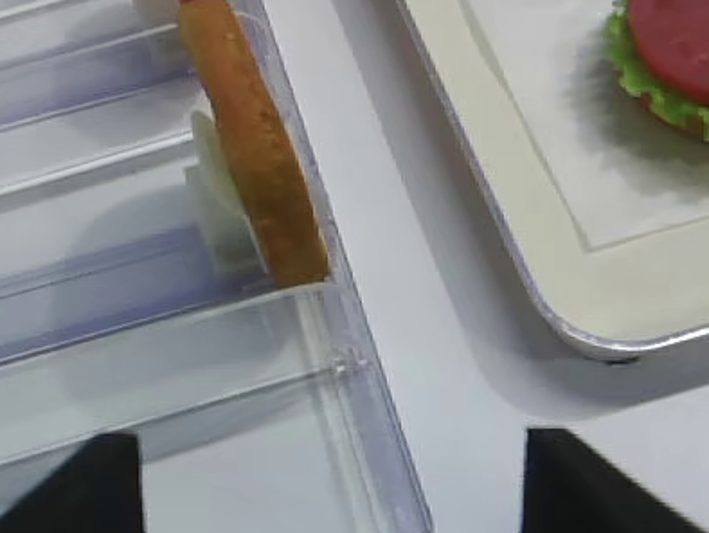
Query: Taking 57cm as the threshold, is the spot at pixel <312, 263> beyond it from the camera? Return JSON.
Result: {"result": false}
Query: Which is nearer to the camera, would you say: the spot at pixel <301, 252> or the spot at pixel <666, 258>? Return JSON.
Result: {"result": "spot at pixel <301, 252>"}
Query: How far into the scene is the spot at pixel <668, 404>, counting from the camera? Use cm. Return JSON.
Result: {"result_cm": 29}
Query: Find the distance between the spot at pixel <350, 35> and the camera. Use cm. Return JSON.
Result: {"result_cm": 39}
